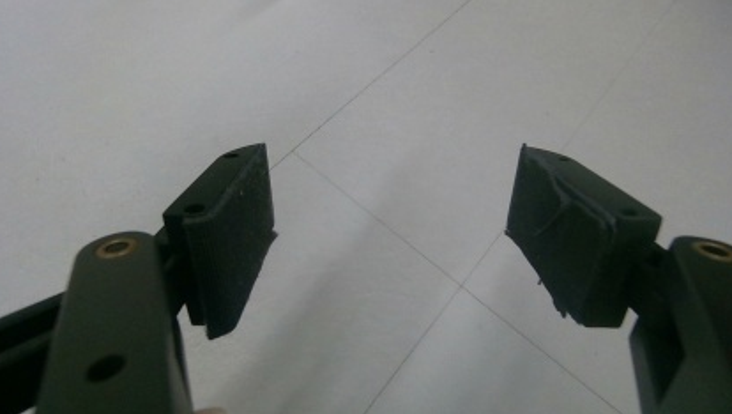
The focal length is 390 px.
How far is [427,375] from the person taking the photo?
0.439 feet

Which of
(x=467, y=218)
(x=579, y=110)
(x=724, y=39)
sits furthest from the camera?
(x=724, y=39)

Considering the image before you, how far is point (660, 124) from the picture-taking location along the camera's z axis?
187mm

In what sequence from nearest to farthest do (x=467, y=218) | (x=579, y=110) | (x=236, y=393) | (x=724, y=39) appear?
1. (x=236, y=393)
2. (x=467, y=218)
3. (x=579, y=110)
4. (x=724, y=39)

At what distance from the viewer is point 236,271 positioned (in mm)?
90

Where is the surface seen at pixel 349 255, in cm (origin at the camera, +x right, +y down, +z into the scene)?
(-0.7, 1.9, 15.2)

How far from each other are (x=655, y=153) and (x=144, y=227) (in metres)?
0.230

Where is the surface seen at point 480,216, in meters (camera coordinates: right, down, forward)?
(0.048, 0.004, 0.161)

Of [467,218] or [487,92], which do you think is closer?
[467,218]

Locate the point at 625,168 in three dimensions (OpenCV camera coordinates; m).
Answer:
(0.119, -0.017, 0.175)

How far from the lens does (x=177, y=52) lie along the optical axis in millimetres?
196

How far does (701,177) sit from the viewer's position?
0.175 meters

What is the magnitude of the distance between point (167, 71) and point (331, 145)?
93 mm

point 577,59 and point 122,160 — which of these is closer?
point 122,160

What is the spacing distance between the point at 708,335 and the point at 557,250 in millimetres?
36

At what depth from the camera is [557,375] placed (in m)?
0.136

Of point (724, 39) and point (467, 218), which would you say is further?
point (724, 39)

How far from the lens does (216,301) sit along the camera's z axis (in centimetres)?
8.4

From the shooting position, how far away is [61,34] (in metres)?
0.198

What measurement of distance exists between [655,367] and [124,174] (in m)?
0.187

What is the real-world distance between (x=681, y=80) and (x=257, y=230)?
0.230 m

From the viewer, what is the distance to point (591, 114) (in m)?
0.188

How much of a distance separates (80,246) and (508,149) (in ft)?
0.604
